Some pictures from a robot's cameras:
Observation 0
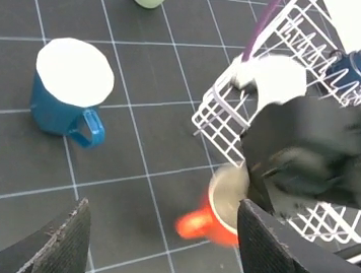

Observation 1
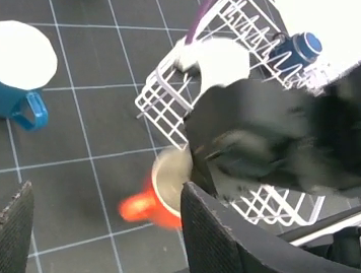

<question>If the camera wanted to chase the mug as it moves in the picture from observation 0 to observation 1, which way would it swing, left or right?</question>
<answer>left</answer>
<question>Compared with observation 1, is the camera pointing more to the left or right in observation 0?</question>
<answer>left</answer>
